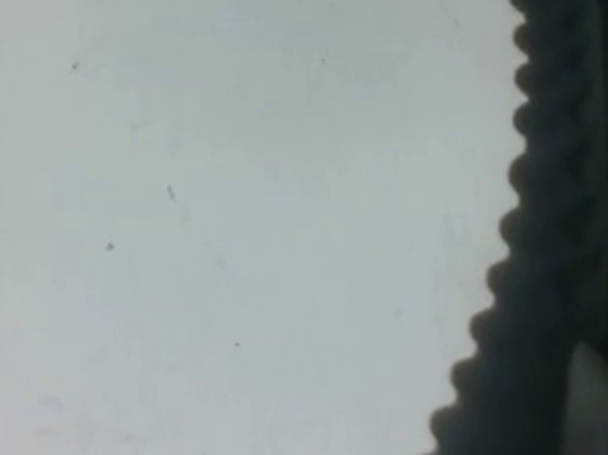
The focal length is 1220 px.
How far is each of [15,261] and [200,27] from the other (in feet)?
0.303

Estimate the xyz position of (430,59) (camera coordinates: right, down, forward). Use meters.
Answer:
(0.041, -0.054, 0.399)

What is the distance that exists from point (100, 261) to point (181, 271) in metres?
0.025

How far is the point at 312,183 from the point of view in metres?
0.383

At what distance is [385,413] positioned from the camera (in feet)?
1.255

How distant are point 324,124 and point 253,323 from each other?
0.067 meters

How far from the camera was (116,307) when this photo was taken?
0.360 metres

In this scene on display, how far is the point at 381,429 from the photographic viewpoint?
15.02 inches

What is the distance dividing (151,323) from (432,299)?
0.090 metres

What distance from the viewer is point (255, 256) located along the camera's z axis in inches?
14.75

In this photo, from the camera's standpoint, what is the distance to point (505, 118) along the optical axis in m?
0.405

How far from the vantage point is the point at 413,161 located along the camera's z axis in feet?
1.293

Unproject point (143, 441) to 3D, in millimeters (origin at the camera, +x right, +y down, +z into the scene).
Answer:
(-47, 63, 358)

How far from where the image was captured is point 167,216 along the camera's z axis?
367 mm

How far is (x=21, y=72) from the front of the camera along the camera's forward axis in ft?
1.173

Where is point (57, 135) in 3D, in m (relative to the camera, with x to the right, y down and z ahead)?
(-0.073, -0.028, 0.359)

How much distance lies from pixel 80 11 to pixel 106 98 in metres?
0.028

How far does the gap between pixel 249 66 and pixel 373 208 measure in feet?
0.195
